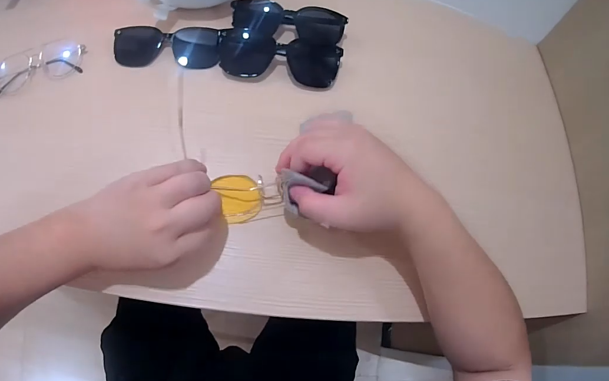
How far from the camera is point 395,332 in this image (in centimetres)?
104.8

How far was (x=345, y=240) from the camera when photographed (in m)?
0.372

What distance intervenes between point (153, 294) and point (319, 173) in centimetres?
19.3

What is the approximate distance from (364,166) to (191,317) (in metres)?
0.499

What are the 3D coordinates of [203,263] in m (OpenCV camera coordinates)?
(-0.088, 0.064, 0.305)

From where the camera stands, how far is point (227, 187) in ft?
1.158

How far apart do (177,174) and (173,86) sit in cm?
16.5

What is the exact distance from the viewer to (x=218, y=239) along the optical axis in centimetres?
31.9

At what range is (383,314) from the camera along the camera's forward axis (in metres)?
0.350

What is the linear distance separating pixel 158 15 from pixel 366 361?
3.550 feet

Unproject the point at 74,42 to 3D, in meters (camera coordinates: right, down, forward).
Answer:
(-0.284, -0.196, 0.365)

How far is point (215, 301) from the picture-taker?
32.2cm

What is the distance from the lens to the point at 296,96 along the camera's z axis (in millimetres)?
411

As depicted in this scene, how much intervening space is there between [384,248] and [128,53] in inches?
14.64

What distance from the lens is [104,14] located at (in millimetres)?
389

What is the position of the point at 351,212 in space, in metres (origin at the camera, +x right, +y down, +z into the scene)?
(0.037, 0.017, 0.286)

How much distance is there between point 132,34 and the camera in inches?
15.00
